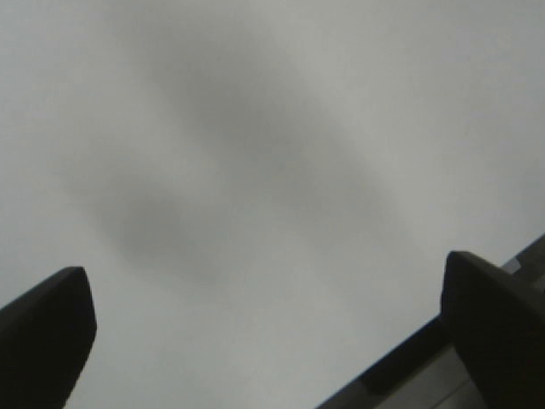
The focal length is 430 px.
What is the true 3D distance from the spot at x=94, y=56 to the spot at x=140, y=347, in metres?
Answer:
A straight line from the spot at x=94, y=56 to the spot at x=140, y=347 would be 0.169 meters long.
Camera distance of the spot at x=140, y=347, in metres?
Answer:
Seen from the camera, the spot at x=140, y=347 lies at a depth of 0.256 meters.
Range to the spot at x=515, y=365, in metres?
Answer:
From where the picture was taken, the spot at x=515, y=365 is about 0.094 meters away.
What is the distance between the camera and the spot at x=171, y=291, in metres?
Answer:
The spot at x=171, y=291 lies at roughly 0.258 meters from the camera.
